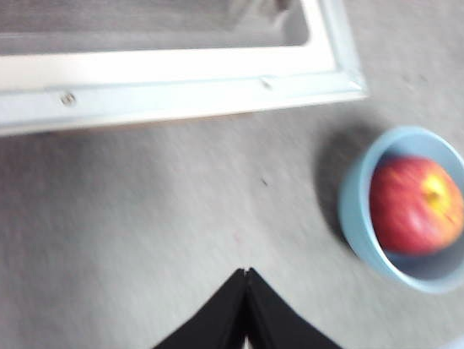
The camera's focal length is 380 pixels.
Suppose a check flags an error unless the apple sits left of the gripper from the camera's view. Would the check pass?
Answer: No
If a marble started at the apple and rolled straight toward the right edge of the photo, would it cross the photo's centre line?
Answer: No
